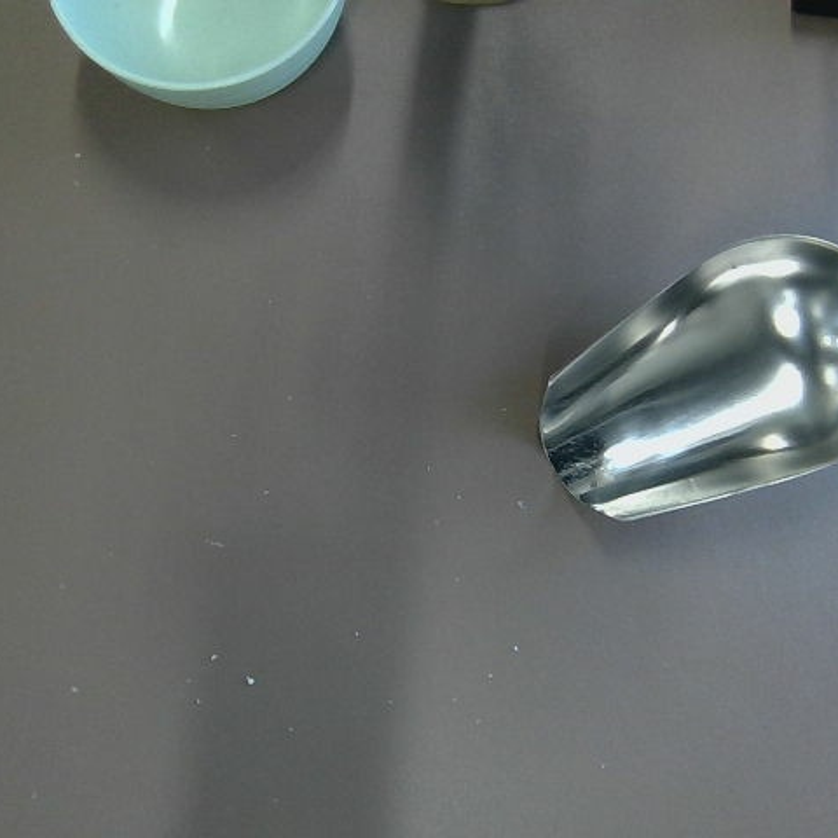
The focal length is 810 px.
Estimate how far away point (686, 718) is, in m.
0.35
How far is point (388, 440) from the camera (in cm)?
36.9
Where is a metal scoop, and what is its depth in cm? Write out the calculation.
Location: (723, 374)
Opposite edges: (726, 249), (795, 477)
Span in pixels = sqrt((795 - 726)^2 + (477 - 249)^2) = 238 px
Real span: about 10.1 cm
Distance = focal length * real span / span in pixels = 810 * 10.1 / 238 = 34.4 cm
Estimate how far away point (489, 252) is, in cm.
37.8
